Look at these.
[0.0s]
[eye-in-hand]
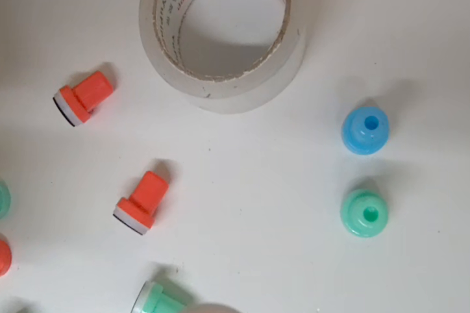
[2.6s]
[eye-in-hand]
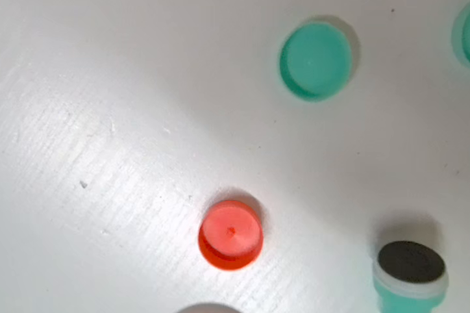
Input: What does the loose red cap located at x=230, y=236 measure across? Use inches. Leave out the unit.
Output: 1.1
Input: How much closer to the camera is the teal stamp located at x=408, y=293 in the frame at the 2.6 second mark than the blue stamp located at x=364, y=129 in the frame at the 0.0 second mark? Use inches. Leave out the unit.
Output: 3.3
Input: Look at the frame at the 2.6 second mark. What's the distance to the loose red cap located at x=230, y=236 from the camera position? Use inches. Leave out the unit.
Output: 7.1
